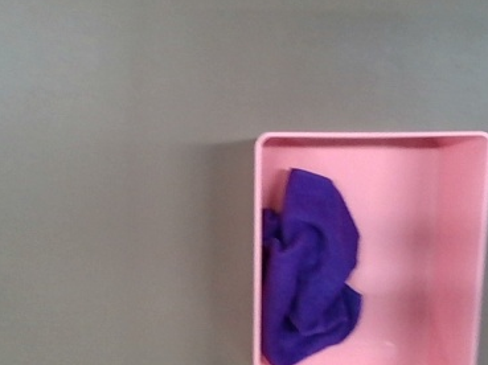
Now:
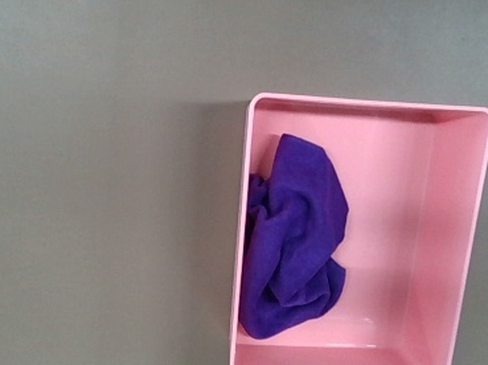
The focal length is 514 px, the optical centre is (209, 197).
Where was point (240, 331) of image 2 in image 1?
[262, 362]
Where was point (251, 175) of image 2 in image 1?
[263, 209]
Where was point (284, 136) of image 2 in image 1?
[293, 171]
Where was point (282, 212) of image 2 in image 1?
[295, 243]
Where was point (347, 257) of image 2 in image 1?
[362, 283]
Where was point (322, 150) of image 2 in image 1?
[330, 181]
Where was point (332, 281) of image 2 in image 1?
[349, 307]
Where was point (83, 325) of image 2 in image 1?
out of view
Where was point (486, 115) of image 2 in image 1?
[485, 139]
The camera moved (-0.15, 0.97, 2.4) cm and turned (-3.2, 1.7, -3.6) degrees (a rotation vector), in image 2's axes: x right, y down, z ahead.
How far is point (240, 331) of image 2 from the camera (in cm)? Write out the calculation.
In image 1: (262, 362)
Lens distortion: small
Without the rotation = (262, 362) rotated by (3.2, -1.7, 3.6) degrees = (237, 333)
Shift in x = 237 − 240 = -3 px, too small to triangulate
Depth by eye ≈ 63.3 cm
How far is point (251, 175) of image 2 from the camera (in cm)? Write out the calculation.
In image 1: (263, 209)
Lens distortion: small
Without the rotation = (263, 209) rotated by (3.2, -1.7, 3.6) degrees = (248, 183)
Shift in y = 183 − 175 = 8 px, too small to triangulate
Depth by eye ≈ 58.2 cm
